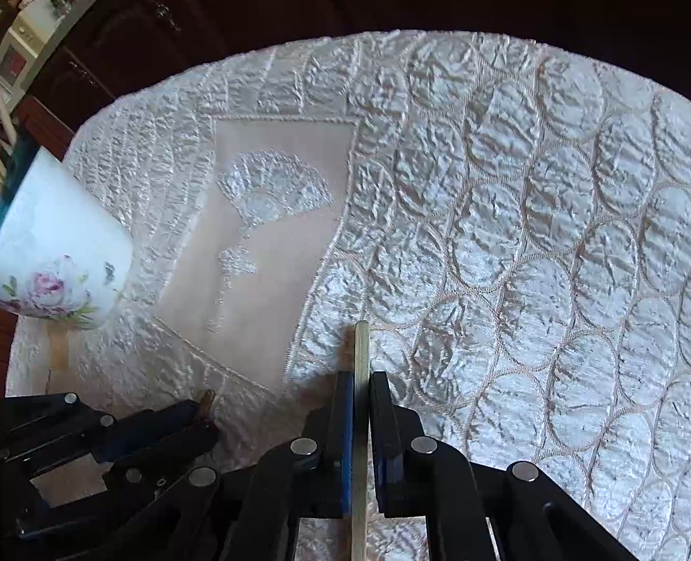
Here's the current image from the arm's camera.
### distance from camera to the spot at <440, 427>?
Roughly 10.8cm from the viewpoint.

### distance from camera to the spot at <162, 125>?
Roughly 19.8cm from the viewpoint.

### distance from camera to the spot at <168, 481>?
Roughly 10.3cm from the viewpoint.

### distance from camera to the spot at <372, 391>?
Roughly 10.5cm from the viewpoint.

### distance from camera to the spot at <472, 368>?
Roughly 11.2cm from the viewpoint.

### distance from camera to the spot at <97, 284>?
Roughly 17.8cm from the viewpoint.

